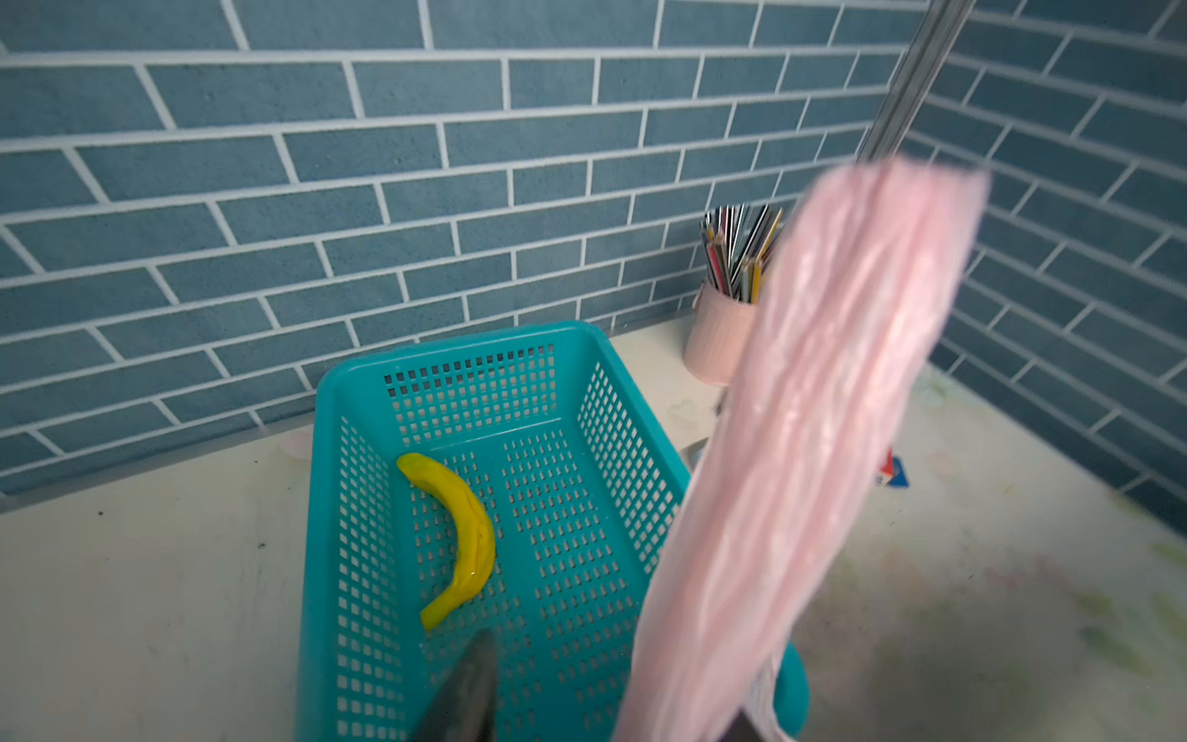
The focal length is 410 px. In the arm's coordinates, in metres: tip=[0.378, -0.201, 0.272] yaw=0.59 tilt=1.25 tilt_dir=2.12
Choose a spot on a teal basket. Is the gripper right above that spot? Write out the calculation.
Teal basket: at (521, 405)
Going straight down, the gripper lands: below the picture
Error right in the picture ≈ -0.034 m
Error up in the picture ≈ 0.292 m
Picture right, in the arm's axes = (cos(yaw), sin(yaw)) = (cos(0.59), sin(0.59)) = (0.831, 0.556)
Picture up, in the arm's axes = (-sin(yaw), cos(yaw)) = (-0.556, 0.831)
Move = error right × picture right + error up × picture up = -0.034 × (0.831, 0.556) + 0.292 × (-0.556, 0.831) = (-0.191, 0.224) m
Goal = tip + move = (0.378, -0.201) + (-0.191, 0.224) = (0.187, 0.023) m
Distance to move = √((-0.191)² + 0.224²) = 0.294 m
Lined up (within 0.02 m)? 0.294 ≥ 0.02, so no
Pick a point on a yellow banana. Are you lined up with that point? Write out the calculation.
Yellow banana: at (430, 477)
Going straight down, the gripper lands: below the picture
Error right in the picture ≈ -0.111 m
Error up in the picture ≈ 0.202 m
Picture right, in the arm's axes = (cos(yaw), sin(yaw)) = (cos(0.59), sin(0.59)) = (0.831, 0.556)
Picture up, in the arm's axes = (-sin(yaw), cos(yaw)) = (-0.556, 0.831)
Move = error right × picture right + error up × picture up = -0.111 × (0.831, 0.556) + 0.202 × (-0.556, 0.831) = (-0.205, 0.106) m
Goal = tip + move = (0.378, -0.201) + (-0.205, 0.106) = (0.173, -0.095) m
Distance to move = √((-0.205)² + 0.106²) = 0.231 m
Lined up (within 0.02 m)? 0.231 ≥ 0.02, so no
